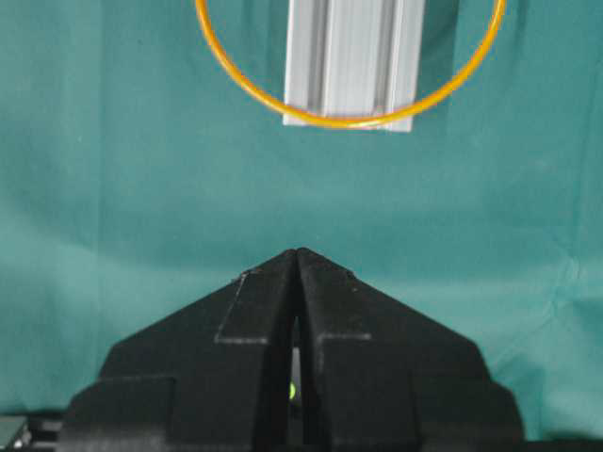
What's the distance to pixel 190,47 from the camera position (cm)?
32.3
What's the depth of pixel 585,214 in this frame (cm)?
36.6
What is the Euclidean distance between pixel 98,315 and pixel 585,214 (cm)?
30.4
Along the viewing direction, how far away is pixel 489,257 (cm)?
37.8
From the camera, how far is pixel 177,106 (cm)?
33.6
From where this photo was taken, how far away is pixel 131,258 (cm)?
37.0
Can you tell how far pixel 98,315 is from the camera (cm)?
38.3
